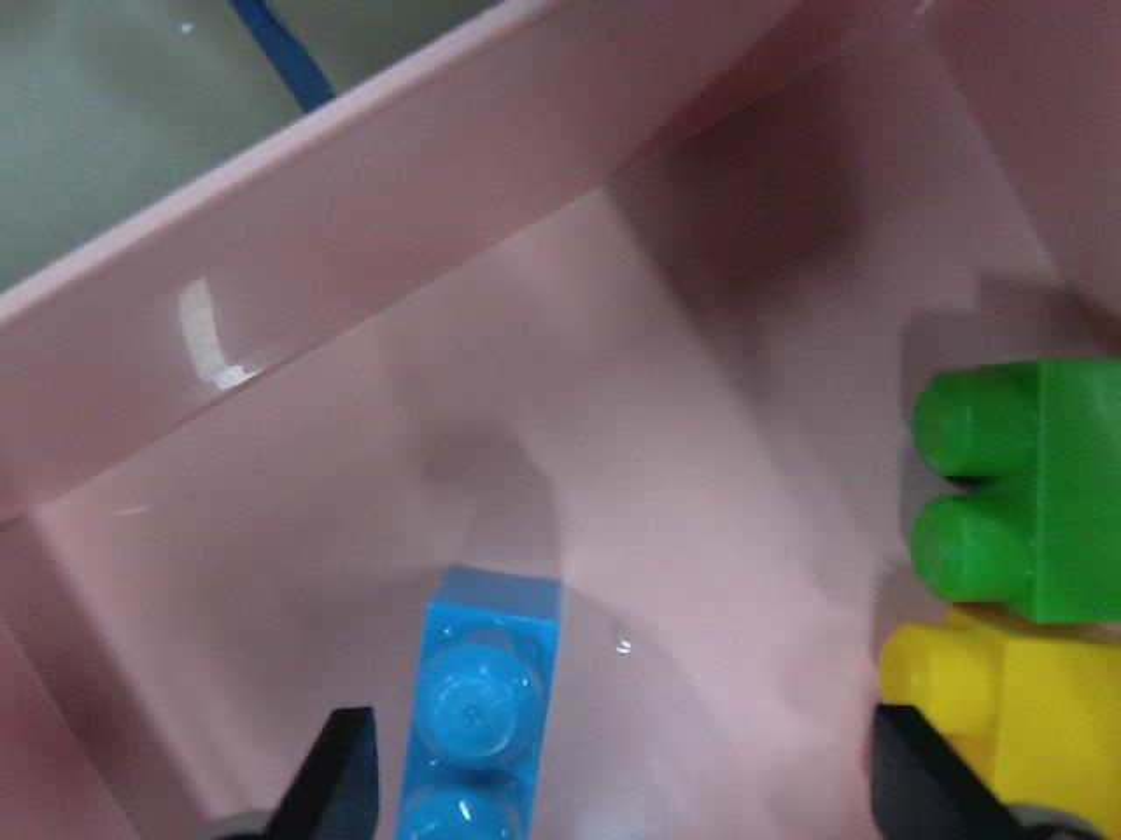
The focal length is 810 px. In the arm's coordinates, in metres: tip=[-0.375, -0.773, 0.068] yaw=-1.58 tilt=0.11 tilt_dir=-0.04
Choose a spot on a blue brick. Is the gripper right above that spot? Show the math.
Blue brick: pixel (493, 625)
Going straight down, the gripper lands at: (610, 626)
Error right in the picture ≈ -0.029 m
Error up in the picture ≈ 0.010 m
Picture right, in the arm's axes = (cos(yaw), sin(yaw)) = (cos(-1.58), sin(-1.58)) = (-0.009, -1.000)
Picture up, in the arm's axes = (-sin(yaw), cos(yaw)) = (1.000, -0.009)
Move = error right × picture right + error up × picture up = -0.029 × (-0.009, -1.000) + 0.010 × (1.000, -0.009) = (0.010, 0.029) m
Goal = tip + move = (-0.375, -0.773) + (0.010, 0.029) = (-0.365, -0.744) m
Length of the move = √(0.010² + 0.029²) = 0.031 m
Lined up (within 0.02 m)? 0.031 ≥ 0.02, so no
